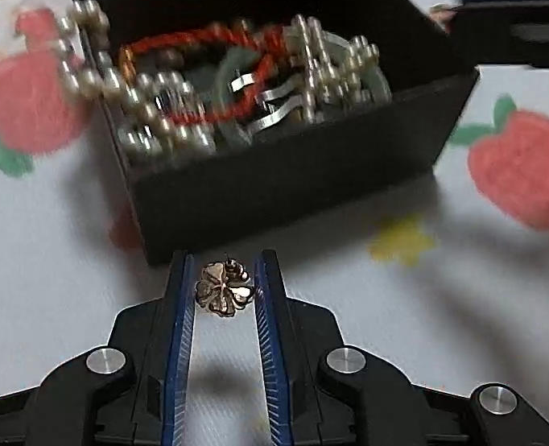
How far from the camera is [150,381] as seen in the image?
0.081 meters

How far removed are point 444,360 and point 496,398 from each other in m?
0.097

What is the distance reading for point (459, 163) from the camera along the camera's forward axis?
0.214 m

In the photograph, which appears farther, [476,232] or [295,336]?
[476,232]

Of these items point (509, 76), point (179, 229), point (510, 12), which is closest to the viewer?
point (510, 12)

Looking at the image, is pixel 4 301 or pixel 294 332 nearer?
pixel 294 332

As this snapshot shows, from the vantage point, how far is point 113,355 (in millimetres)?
82

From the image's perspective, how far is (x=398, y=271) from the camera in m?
0.183

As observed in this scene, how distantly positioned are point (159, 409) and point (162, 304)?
0.088 feet

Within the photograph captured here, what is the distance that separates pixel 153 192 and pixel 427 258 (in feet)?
0.358

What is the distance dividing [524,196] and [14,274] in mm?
216

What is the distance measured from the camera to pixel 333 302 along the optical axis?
17.5 centimetres

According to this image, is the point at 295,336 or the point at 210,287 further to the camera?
the point at 210,287

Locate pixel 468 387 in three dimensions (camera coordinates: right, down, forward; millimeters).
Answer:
(69, 60, 161)

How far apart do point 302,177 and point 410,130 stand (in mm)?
44

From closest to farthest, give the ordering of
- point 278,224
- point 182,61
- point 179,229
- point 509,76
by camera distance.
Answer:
point 179,229 < point 278,224 < point 182,61 < point 509,76

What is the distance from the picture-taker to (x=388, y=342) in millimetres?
168

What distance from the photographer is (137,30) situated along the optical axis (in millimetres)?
217

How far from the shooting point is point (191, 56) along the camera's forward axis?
22.0cm

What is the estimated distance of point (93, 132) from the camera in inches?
8.00

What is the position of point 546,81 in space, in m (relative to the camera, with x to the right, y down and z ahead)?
(0.164, -0.076, 0.254)

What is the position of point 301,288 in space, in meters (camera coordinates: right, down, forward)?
(0.010, 0.024, 0.176)

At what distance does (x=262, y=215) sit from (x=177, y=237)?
31mm
